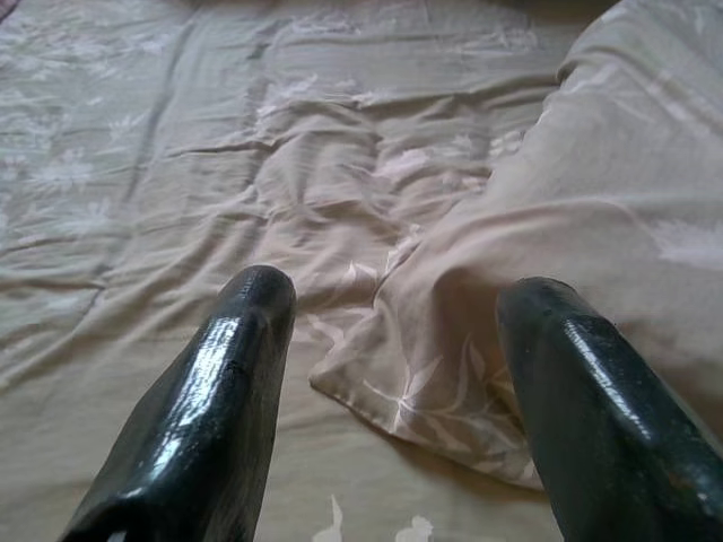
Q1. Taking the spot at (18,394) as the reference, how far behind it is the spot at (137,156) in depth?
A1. 0.210 metres

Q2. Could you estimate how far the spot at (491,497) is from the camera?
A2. 0.316 metres

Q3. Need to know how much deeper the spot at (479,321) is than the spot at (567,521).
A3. 0.246 metres

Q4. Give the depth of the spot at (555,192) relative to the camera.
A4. 0.355 metres

